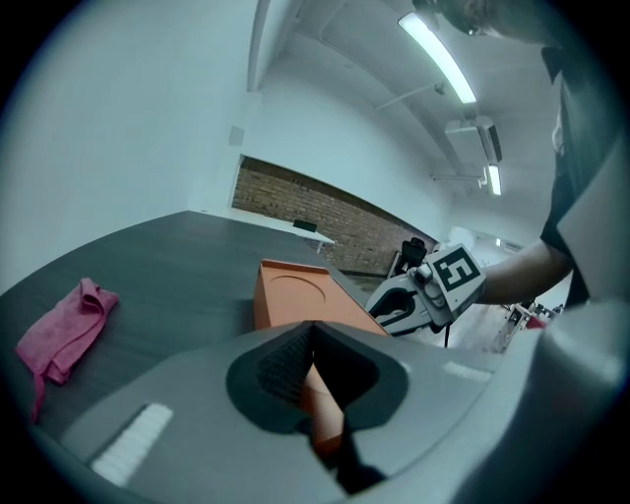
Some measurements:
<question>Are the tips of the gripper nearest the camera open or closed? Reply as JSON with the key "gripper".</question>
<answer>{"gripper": "closed"}</answer>
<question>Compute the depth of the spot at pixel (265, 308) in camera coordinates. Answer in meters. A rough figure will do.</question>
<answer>0.16 m</answer>
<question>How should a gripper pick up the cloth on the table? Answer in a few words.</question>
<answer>Pinch a raised fold and lift.</answer>
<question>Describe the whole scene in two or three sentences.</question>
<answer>A dark table holds a crumpled pink cloth on the left and an orange box near the middle, just beyond the dark jaws of the gripper. On the right, a person's arm reaches in with a second gripper that has a black and white square marker on it. Behind them is a white room with a strip of exposed brick wall and bright ceiling lights.</answer>
